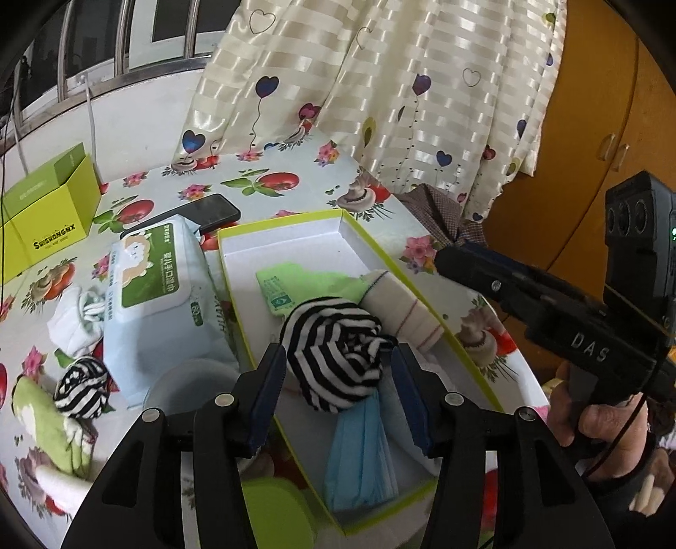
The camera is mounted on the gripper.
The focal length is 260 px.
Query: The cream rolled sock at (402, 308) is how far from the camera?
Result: Approx. 19.3 cm
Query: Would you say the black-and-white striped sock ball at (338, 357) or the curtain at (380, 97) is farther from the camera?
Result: The curtain
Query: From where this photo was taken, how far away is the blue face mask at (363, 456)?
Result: Approx. 12.9 cm
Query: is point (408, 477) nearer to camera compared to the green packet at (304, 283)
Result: Yes
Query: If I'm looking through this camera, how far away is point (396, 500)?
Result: Approx. 12.1 cm
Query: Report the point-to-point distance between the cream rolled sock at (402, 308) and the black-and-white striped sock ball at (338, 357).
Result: Approx. 6.8 cm
